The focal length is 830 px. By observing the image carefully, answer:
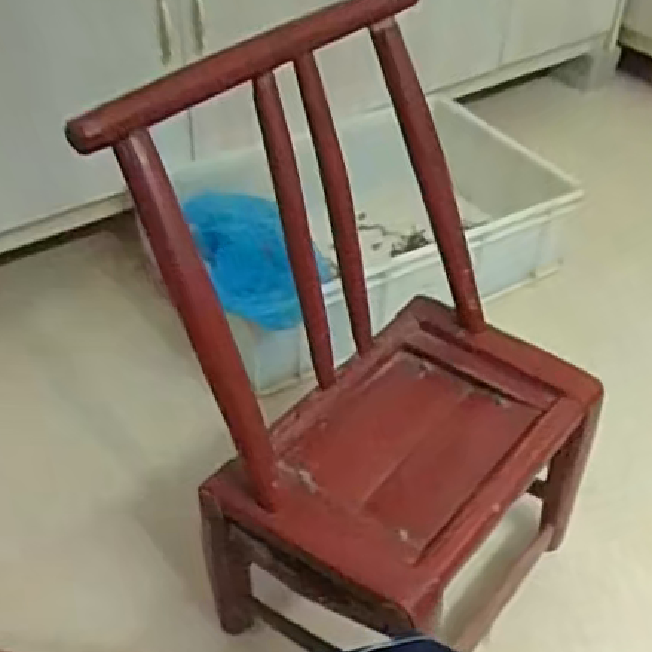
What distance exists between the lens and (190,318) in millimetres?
796

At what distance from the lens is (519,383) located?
0.965 m

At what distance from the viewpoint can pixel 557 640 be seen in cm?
150.1

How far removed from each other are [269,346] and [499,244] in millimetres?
469

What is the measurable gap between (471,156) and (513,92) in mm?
716

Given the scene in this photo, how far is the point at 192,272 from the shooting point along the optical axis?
757 millimetres

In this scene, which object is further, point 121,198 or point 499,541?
point 121,198

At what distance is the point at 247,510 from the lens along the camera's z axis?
83.7 centimetres

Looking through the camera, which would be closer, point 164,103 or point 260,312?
point 164,103

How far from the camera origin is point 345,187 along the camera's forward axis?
50.65 inches

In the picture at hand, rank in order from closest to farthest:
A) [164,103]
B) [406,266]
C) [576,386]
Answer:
[164,103] → [576,386] → [406,266]

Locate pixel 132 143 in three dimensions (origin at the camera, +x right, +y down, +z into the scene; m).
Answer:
(-0.160, -0.152, 0.711)

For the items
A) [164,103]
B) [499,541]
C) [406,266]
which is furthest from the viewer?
[406,266]

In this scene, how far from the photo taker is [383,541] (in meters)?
0.807

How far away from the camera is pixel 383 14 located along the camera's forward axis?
850 millimetres

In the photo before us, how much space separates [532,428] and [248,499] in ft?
0.993

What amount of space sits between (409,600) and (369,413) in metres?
0.273

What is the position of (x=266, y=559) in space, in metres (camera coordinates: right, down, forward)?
(-0.060, 0.236, 0.835)

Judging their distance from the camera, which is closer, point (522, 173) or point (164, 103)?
point (164, 103)

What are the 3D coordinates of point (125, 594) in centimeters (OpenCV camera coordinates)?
(-27.5, 36.9, 113.6)

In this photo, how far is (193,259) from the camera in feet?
2.454

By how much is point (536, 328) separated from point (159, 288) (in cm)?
70.0

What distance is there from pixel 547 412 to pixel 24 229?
98.0 centimetres
